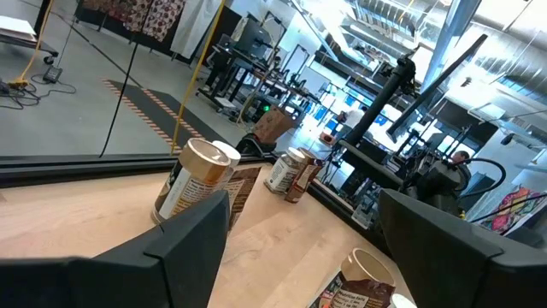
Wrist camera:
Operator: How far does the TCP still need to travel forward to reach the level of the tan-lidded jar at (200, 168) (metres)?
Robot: 0.194 m
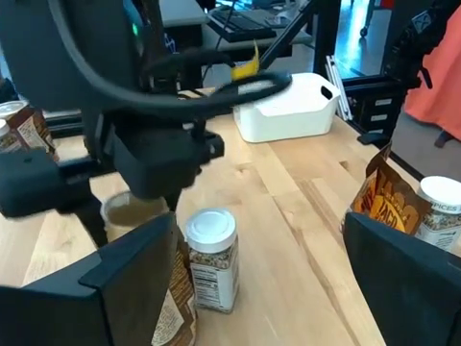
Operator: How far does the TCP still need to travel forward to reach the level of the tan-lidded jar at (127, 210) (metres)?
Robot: 0.148 m
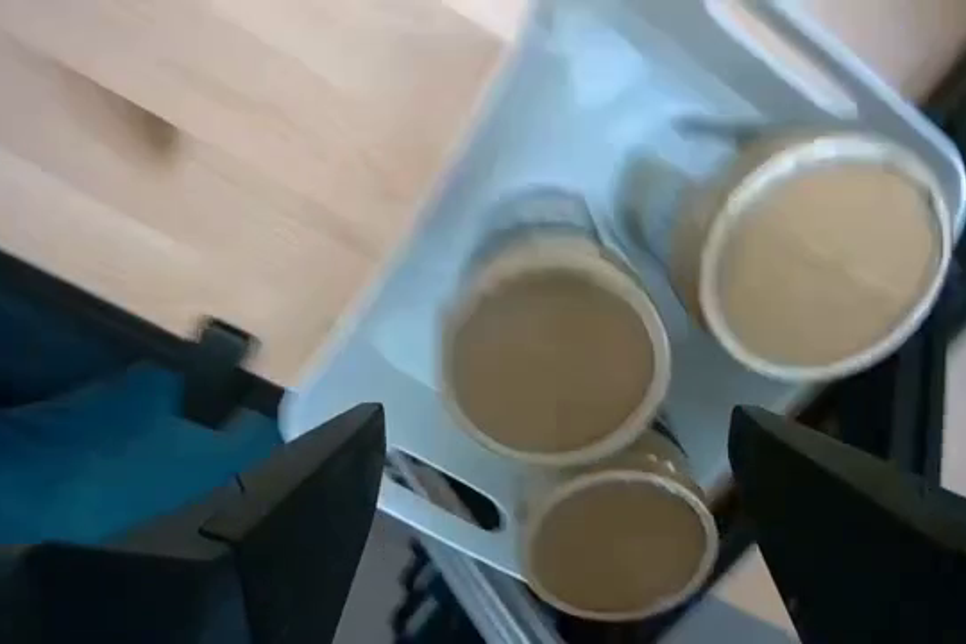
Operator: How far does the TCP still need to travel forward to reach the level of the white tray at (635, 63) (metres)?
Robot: 0.147 m
